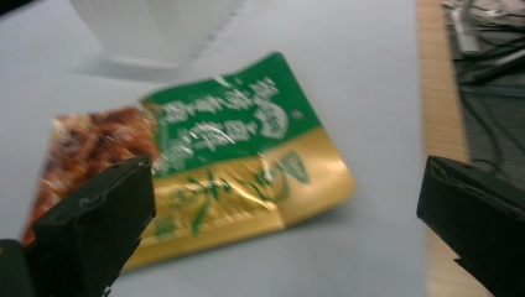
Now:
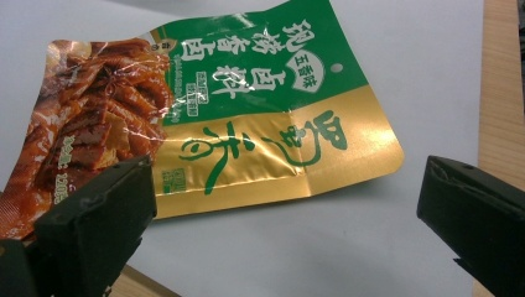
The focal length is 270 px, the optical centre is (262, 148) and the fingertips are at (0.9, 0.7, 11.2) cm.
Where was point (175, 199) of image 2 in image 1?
[165, 242]
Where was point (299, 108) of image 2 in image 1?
[267, 151]
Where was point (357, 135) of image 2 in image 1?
[316, 169]
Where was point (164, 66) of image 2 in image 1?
[151, 128]
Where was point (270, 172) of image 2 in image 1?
[246, 209]
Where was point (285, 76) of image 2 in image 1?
[255, 125]
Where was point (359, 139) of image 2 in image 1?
[318, 172]
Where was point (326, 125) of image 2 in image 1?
[290, 163]
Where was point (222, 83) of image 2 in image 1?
[201, 137]
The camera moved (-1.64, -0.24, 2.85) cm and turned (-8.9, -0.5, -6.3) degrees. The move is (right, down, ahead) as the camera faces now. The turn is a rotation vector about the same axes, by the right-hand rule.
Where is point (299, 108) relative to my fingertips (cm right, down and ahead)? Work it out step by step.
In image 1: (267, 151)
Lens distortion: small
With the camera's turn undone = (267, 151) rotated by (8.9, 0.5, 6.3) degrees = (271, 110)
Shift in x = 271 - 299 = -28 px
Pixels from centre = 271 - 262 = 9 px
Depth = (focal length · move right - pixels from centre · move ahead) / shift = (270 · (-1.64) - 9 · 2.85) / (-28) = (-442.8 - 25.65) / (-28) = -468.45 / (-28) = 16.7 cm
Right of the camera = (x - centre x) · depth / focal length = (299 - 262) · 16.7 / 270 = 2.3 cm
Down from the camera = (y - centre y) · depth / focal length = (108 - 148) · 16.7 / 270 = -2.5 cm
Offset = (right, down, depth) - fingertips = (2.3, -2.5, 16.7) - (0.9, 0.7, 11.2) = (1.4, -3.2, 5.5) cm
Between the fingers? no
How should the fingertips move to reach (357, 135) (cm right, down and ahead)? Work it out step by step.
In image 1: (316, 169)
Lens distortion: small
With the camera's turn undone = (316, 169) rotated by (8.9, 0.5, 6.3) degrees = (318, 133)
Shift in x = 318 - 357 = -39 px
Pixels from centre = 318 - 262 = 56 px
Depth = (focal length · move right - pixels from centre · move ahead) / shift = (270 · (-1.64) - 56 · 2.85) / (-39) = (-442.8 - 159.6) / (-39) = -602.4 / (-39) = 15.4 cm
Right of the camera = (x - centre x) · depth / focal length = (357 - 262) · 15.4 / 270 = 5.4 cm
Down from the camera = (y - centre y) · depth / focal length = (135 - 148) · 15.4 / 270 = -0.7 cm
Offset = (right, down, depth) - fingertips = (5.4, -0.7, 15.4) - (0.9, 0.7, 11.2) = (4.5, -1.4, 4.2) cm
Between the fingers? no
